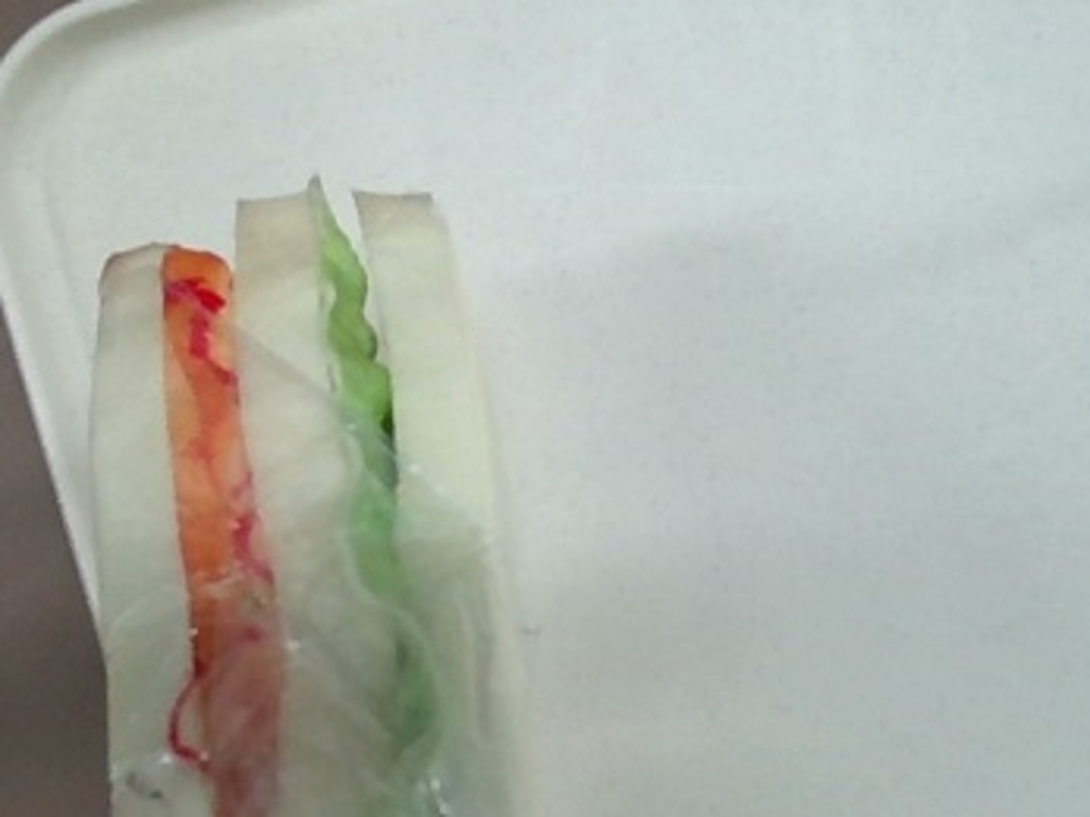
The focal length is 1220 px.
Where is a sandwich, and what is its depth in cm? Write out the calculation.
Position in the image: (296, 714)
Endpoints: (111, 743), (506, 719)
Size in the image = √((506 - 111)² + (743 - 719)²) = 396 px
True size ≈ 4.1 cm
Depth = focal length × true size / size in the image = 1220 × 4.1 / 396 = 12.6 cm
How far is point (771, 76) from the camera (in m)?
0.24
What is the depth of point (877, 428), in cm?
25.0
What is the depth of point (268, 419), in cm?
14.0
